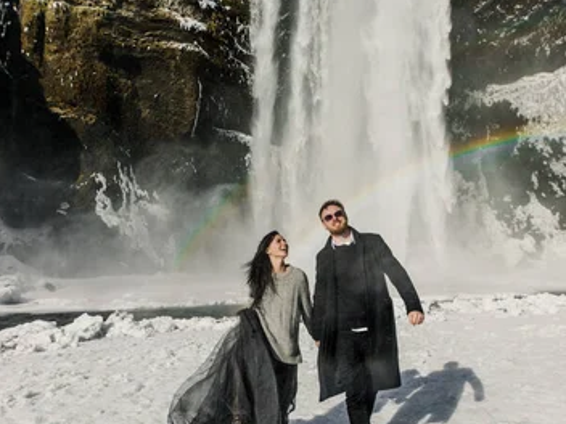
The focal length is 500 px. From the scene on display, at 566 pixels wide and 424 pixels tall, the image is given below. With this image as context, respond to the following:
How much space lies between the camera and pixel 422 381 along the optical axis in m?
5.66

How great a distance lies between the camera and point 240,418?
9.90 ft

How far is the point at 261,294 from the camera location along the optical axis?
11.3ft

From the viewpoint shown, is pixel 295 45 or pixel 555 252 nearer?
pixel 555 252

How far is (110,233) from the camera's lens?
93.3 ft

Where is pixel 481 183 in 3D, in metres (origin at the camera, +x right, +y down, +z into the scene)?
(10.88, -1.53, 27.91)

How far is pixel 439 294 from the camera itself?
15831 millimetres

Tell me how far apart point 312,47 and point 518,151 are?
1252cm

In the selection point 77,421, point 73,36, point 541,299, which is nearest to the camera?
point 77,421

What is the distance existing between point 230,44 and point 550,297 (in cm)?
2465

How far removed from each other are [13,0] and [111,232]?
43.6ft

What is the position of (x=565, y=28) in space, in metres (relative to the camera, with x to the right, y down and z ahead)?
(13.34, -8.71, 24.32)

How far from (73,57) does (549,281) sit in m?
25.3

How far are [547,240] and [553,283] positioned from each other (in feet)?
23.8

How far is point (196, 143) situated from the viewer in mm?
30348

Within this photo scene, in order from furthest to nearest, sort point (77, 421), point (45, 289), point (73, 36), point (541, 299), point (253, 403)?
point (73, 36), point (45, 289), point (541, 299), point (77, 421), point (253, 403)

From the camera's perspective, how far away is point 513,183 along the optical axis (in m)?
26.5

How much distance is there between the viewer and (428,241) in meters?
27.3

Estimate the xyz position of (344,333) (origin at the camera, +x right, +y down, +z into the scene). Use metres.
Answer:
(0.41, 0.82, 3.39)

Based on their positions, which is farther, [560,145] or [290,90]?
[290,90]

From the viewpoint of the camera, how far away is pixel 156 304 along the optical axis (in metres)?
17.3

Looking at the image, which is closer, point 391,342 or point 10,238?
point 391,342

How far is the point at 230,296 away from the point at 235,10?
19.9 meters
